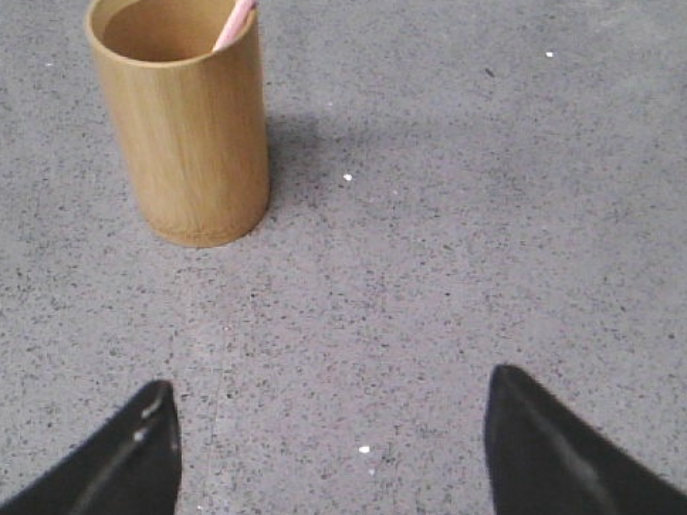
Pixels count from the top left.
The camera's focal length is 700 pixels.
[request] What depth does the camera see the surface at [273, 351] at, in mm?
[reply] About 363 millimeters from the camera.
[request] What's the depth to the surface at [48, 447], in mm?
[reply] I'd estimate 326 millimeters.
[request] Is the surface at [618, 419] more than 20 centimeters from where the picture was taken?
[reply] yes
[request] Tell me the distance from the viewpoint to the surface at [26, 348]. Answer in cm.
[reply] Somewhere near 35.8 centimeters.
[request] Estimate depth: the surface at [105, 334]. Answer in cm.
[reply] Estimated at 36.4 centimeters.
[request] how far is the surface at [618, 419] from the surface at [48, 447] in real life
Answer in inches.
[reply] ~10.7 inches
